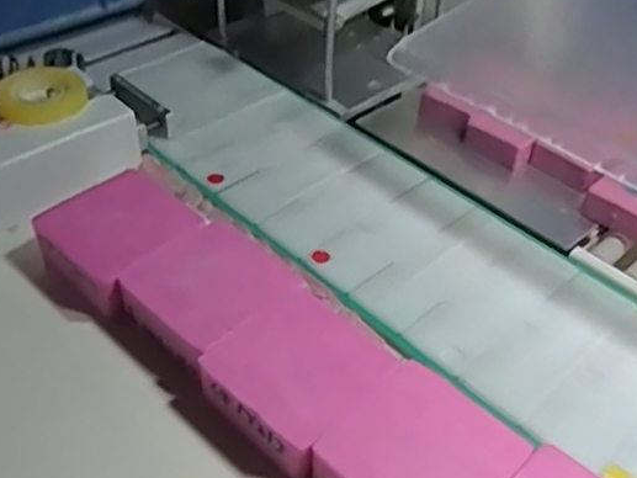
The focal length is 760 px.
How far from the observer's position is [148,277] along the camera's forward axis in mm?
382

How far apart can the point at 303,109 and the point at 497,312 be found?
0.222 metres

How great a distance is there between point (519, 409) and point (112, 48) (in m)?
0.442

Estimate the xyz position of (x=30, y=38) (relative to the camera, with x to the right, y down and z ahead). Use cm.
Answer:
(-22.2, -15.4, 59.6)

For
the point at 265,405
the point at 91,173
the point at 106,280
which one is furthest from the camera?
the point at 91,173

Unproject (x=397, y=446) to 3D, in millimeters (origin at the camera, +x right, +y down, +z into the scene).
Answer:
(33, 86, 308)

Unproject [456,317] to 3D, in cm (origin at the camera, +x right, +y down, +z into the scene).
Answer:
(7.3, 4.1, 39.4)

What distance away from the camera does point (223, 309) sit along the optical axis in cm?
36.5

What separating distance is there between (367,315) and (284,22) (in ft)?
1.070

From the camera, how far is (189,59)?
1.930ft

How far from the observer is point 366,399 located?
32.4 centimetres

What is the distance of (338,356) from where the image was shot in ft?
1.120

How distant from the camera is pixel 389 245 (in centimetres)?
43.3

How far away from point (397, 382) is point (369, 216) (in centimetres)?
14.3

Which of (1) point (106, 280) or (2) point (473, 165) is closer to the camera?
(1) point (106, 280)

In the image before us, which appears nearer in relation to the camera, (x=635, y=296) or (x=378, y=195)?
(x=635, y=296)

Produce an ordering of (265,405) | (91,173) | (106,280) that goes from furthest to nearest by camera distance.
(91,173) → (106,280) → (265,405)

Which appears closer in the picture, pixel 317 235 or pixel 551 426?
pixel 551 426

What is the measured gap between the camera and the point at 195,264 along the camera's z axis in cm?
38.9

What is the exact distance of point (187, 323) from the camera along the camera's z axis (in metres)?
0.362

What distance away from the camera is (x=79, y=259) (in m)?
0.395

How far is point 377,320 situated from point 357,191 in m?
0.107

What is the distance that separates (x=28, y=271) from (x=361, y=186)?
0.203 meters
